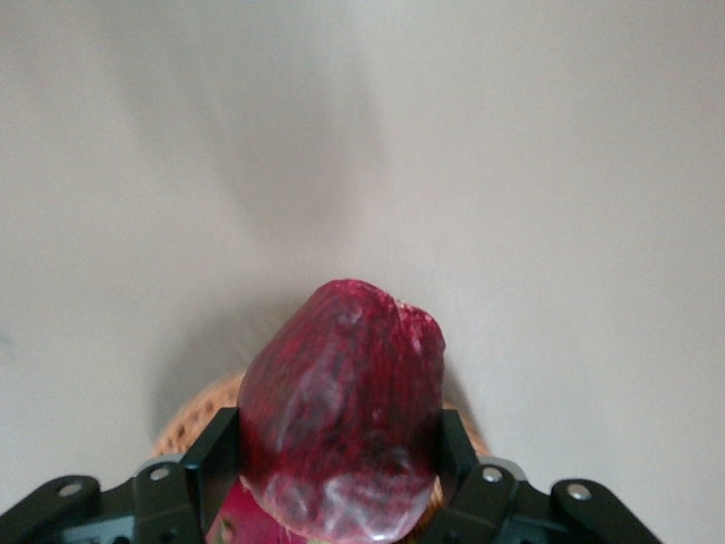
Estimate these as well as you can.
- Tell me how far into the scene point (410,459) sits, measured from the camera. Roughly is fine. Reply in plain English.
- The z-distance from the camera to point (410,459) is 5 inches.
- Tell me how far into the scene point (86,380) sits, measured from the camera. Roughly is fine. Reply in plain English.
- The z-distance from the camera to point (86,380) is 13 inches.
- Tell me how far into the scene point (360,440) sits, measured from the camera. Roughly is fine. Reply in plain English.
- The z-distance from the camera to point (360,440) is 5 inches.
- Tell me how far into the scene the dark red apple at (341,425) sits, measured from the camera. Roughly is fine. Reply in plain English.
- The z-distance from the camera to the dark red apple at (341,425) is 5 inches.
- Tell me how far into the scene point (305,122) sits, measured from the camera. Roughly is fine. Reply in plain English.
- The z-distance from the camera to point (305,122) is 11 inches.
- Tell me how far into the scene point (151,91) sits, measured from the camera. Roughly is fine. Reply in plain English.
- The z-distance from the camera to point (151,91) is 11 inches.
